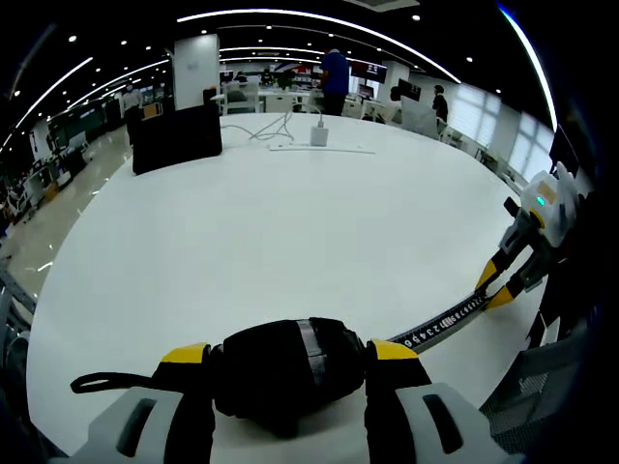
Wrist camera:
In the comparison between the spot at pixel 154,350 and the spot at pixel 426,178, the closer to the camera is the spot at pixel 154,350.
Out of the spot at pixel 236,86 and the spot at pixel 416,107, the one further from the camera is the spot at pixel 236,86.
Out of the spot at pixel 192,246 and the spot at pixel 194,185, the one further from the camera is the spot at pixel 194,185.
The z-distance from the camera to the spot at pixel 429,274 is 217 millimetres.
